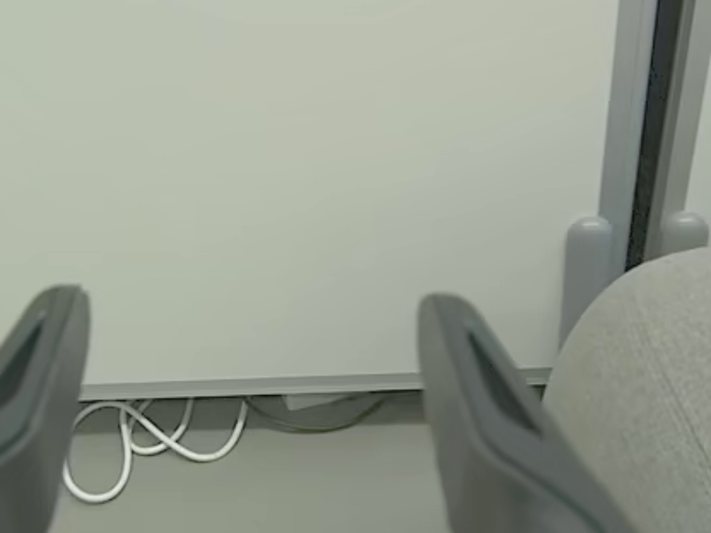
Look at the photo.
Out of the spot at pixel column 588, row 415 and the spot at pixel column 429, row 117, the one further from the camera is the spot at pixel column 429, row 117.
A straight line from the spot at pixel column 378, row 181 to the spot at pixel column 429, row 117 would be 72 mm long.
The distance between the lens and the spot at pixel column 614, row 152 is 739 mm.
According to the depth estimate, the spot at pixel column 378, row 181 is 742 mm from the camera.
